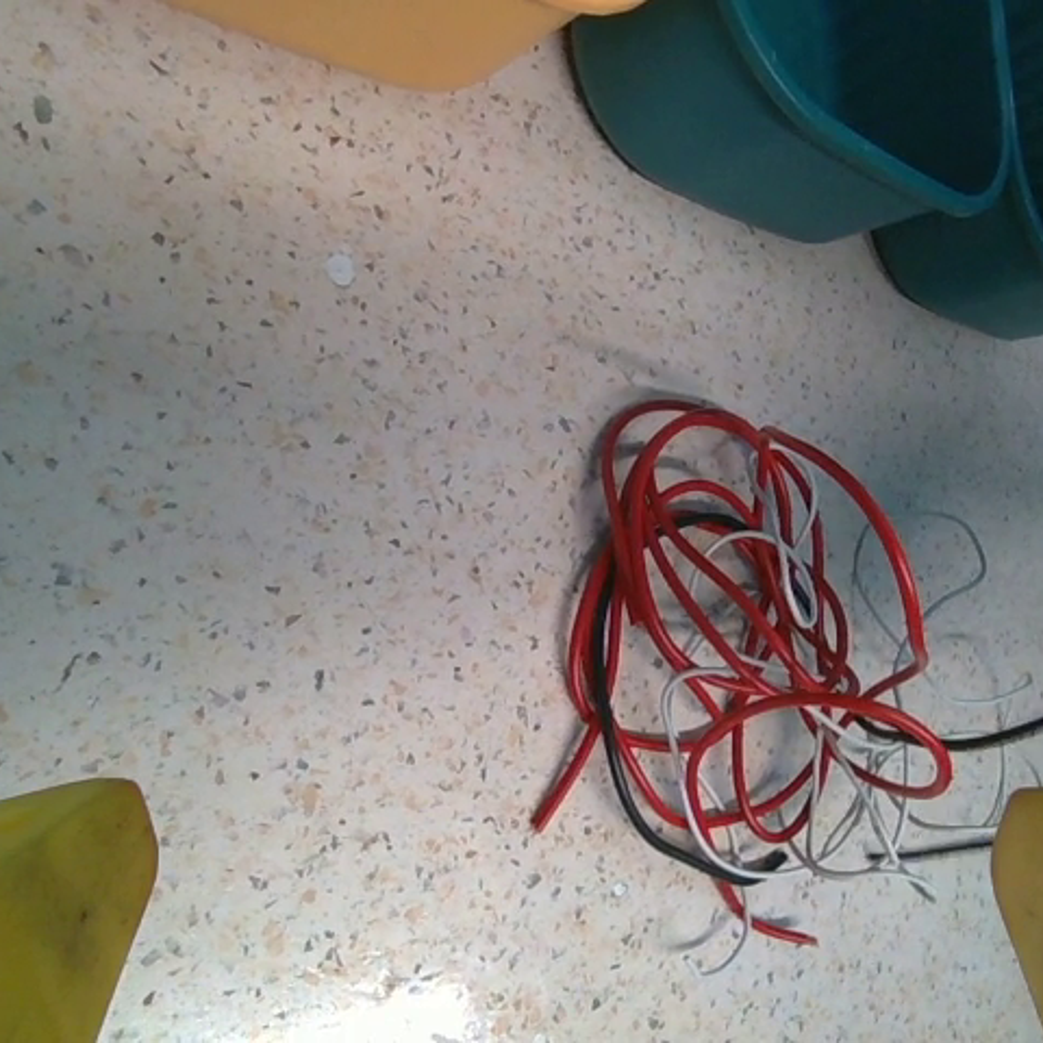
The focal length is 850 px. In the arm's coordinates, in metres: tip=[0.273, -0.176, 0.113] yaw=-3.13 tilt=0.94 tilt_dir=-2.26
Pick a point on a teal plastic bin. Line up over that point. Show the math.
Teal plastic bin: at (822, 120)
Where the gripper would land: (236, 764)
Gap right in the image: about 0.112 m
Gap up in the image: about 0.159 m
Image right, in the arm's axes = (cos(yaw), sin(yaw)) = (cos(-3.13), sin(-3.13)) = (-1.000, -0.012)
Image up, in the arm's axes = (-sin(yaw), cos(yaw)) = (0.012, -1.000)
Move = gap right * image right + gap up * image up = 0.112 * (-1.000, -0.012) + 0.159 * (0.012, -1.000) = (-0.110, -0.160) m
New position = tip + move = (0.273, -0.176) + (-0.110, -0.160) = (0.163, -0.336) m
Length of the move = sqrt((-0.110)^2 + (-0.160)^2) = 0.194 m
Lined up before moving (within 0.02 m)? 0.194 >= 0.02, so no
